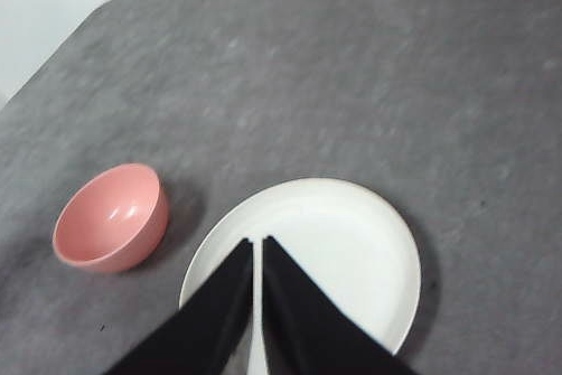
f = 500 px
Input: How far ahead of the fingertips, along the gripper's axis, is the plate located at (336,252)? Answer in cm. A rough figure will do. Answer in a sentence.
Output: Along the gripper's pointing direction, the plate lies ahead of the fingertips by 26 centimeters.
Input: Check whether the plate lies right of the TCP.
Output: yes
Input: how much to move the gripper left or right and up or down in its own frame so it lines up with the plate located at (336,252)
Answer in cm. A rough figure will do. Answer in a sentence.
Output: It's 7 centimeters right and 18 centimeters down in the gripper's frame.
